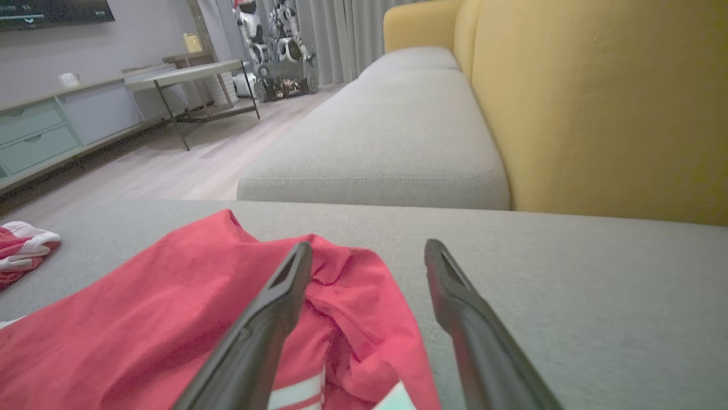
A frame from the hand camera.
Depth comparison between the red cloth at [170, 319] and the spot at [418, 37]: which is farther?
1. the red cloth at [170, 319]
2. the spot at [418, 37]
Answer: 2
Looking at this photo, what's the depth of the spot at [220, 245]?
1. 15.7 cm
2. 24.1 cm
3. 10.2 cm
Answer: 1
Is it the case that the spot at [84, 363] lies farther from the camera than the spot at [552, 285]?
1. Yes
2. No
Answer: 2
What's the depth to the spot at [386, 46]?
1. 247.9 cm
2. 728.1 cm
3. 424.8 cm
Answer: 1
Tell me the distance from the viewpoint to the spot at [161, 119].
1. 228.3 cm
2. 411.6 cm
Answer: 1
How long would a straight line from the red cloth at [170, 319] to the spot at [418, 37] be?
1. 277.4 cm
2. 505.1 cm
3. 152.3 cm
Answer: 1
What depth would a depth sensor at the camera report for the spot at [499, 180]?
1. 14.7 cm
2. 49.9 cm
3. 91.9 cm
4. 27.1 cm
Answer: 2
